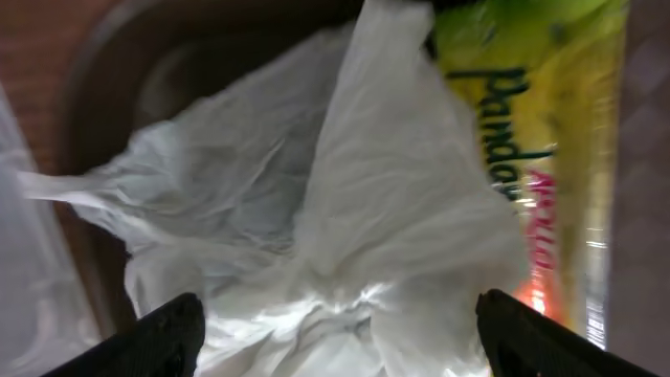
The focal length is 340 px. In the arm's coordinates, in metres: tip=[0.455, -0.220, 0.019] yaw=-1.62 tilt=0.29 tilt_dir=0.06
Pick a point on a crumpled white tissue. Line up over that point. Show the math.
Crumpled white tissue: pixel (315, 230)
Spot straight below the gripper: (334, 309)
Gap right in the image ≈ -0.005 m
Gap up in the image ≈ 0.023 m
Image right, in the arm's axes = (cos(yaw), sin(yaw)) = (cos(-1.62), sin(-1.62)) = (-0.049, -0.999)
Image up, in the arm's axes = (-sin(yaw), cos(yaw)) = (0.999, -0.049)
Move = gap right × image right + gap up × image up = -0.005 × (-0.049, -0.999) + 0.023 × (0.999, -0.049) = (0.023, 0.004) m
Target = tip + move = (0.455, -0.220) + (0.023, 0.004) = (0.478, -0.216) m
Length of the move = √(0.023² + 0.004²) = 0.023 m
Lined up already (within 0.02 m)? 0.023 ≥ 0.02, so no
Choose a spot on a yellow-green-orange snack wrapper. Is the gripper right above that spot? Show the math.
Yellow-green-orange snack wrapper: pixel (534, 137)
Spot straight below the gripper: (334, 309)
Gap right in the image ≈ 0.056 m
Gap up in the image ≈ 0.049 m
Image right, in the arm's axes = (cos(yaw), sin(yaw)) = (cos(-1.62), sin(-1.62)) = (-0.049, -0.999)
Image up, in the arm's axes = (-sin(yaw), cos(yaw)) = (0.999, -0.049)
Move = gap right × image right + gap up × image up = 0.056 × (-0.049, -0.999) + 0.049 × (0.999, -0.049) = (0.046, -0.058) m
Target = tip + move = (0.455, -0.220) + (0.046, -0.058) = (0.501, -0.278) m
Length of the move = √(0.046² + (-0.058)²) = 0.074 m
Lined up (within 0.02 m)? 0.074 ≥ 0.02, so no
